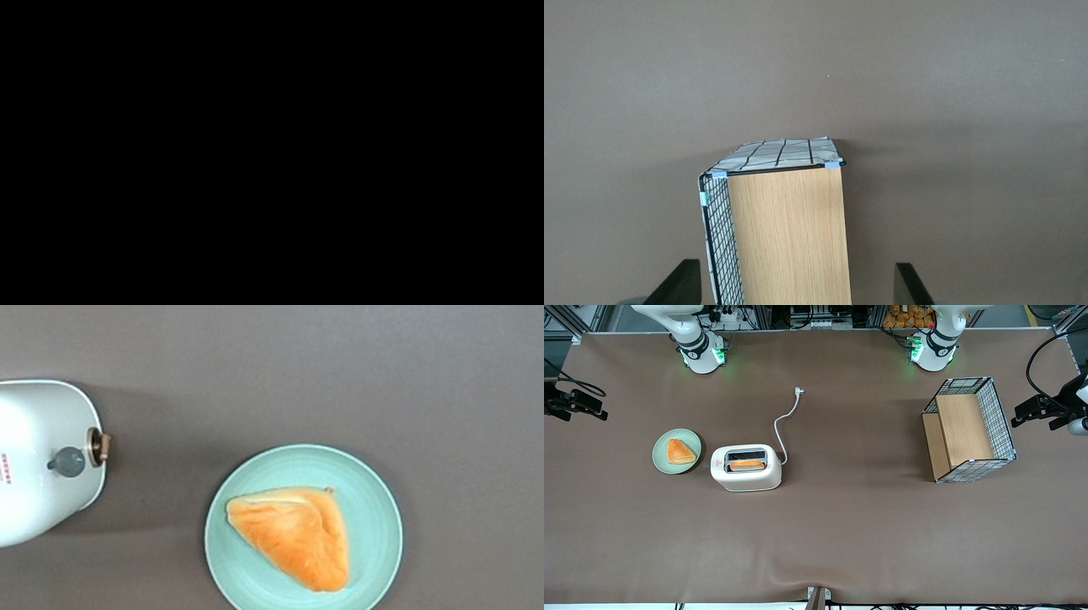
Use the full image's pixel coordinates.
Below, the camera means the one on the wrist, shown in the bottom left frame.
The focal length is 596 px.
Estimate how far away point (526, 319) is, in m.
0.58
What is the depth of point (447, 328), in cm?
58.3
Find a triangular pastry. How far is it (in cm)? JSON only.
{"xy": [295, 536], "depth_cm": 57.6}
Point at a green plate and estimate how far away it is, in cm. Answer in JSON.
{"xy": [228, 562], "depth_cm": 62.1}
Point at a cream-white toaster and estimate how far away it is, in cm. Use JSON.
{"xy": [19, 504], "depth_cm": 46.2}
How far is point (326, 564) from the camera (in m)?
0.59
